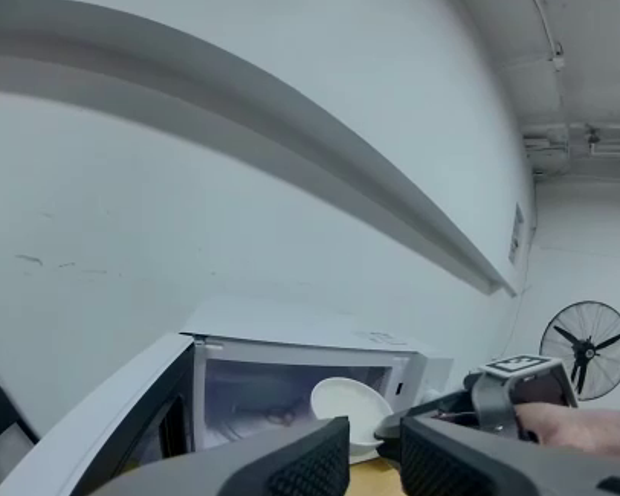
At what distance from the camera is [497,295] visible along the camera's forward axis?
1.81 metres

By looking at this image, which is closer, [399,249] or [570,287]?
[399,249]

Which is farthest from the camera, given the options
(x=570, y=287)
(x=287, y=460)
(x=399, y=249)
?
(x=570, y=287)

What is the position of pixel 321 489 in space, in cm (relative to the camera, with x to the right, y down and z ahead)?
(-0.2, 9.5, 6.2)

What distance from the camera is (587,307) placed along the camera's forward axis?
924 mm

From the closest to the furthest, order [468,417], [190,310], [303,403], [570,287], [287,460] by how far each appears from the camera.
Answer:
[287,460] → [468,417] → [303,403] → [190,310] → [570,287]

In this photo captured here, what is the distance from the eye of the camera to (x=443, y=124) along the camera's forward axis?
0.94m

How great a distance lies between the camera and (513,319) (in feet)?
6.27

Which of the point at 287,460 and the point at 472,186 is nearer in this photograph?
the point at 287,460

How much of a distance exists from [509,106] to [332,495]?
2.84 meters

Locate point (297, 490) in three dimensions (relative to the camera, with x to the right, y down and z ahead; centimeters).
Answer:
(-1.1, 8.2, 5.4)

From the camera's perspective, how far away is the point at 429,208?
37.33 inches

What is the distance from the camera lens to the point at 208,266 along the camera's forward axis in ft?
2.03

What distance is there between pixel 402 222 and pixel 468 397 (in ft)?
3.21

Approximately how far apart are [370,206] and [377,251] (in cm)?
18.7

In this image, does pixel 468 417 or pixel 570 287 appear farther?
pixel 570 287

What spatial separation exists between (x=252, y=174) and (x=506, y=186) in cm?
191.8

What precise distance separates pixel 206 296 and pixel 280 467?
0.61 metres

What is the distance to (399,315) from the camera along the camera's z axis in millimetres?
1025

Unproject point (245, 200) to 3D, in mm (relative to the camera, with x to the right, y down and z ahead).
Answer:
(-183, -135, 682)

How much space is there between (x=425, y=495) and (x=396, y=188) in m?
0.96

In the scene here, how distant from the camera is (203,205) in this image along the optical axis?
2.048 ft

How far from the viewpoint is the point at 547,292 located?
1718mm
